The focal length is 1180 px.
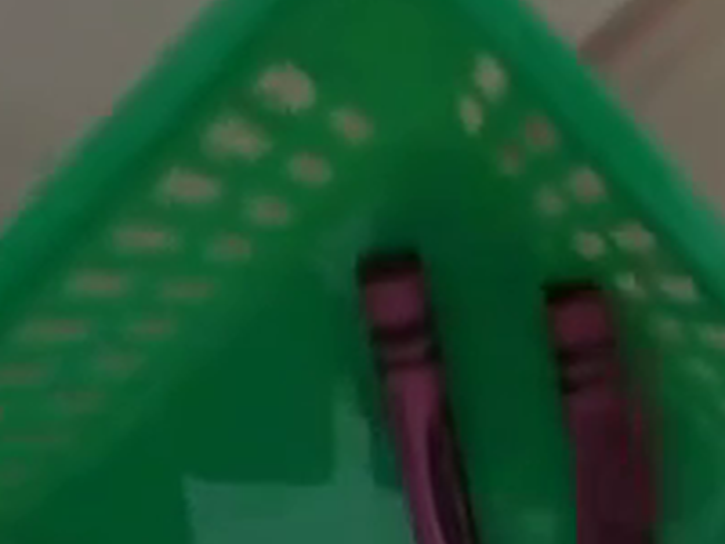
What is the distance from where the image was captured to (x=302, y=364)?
164 millimetres

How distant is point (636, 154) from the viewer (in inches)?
4.03

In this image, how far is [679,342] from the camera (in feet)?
0.494

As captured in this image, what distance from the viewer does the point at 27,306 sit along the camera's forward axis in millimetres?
112

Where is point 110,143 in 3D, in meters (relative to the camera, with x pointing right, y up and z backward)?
(-0.021, 0.011, -0.107)

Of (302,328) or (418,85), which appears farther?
(302,328)

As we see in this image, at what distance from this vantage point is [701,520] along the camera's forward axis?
0.158m

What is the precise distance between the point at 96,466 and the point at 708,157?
0.094m

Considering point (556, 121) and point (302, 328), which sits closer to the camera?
point (556, 121)

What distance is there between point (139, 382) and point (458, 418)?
4.3 centimetres

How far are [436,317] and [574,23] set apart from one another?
4.3cm

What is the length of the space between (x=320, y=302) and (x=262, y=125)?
0.042 meters

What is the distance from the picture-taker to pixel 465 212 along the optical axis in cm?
15.7

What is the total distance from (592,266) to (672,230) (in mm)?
52

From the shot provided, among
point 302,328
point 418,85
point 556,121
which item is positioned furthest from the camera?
point 302,328

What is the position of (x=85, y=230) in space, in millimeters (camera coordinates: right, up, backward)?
(-24, 3, -110)

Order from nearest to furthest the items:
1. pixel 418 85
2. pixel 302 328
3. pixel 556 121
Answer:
pixel 556 121
pixel 418 85
pixel 302 328

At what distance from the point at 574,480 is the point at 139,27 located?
8.2cm

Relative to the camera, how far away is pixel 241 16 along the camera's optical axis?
0.104m

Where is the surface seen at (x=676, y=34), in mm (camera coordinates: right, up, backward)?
(42, 31, -156)

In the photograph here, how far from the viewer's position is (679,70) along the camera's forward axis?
0.157 meters

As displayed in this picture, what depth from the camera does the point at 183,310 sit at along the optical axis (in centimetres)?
15.5

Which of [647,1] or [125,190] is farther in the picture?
[647,1]
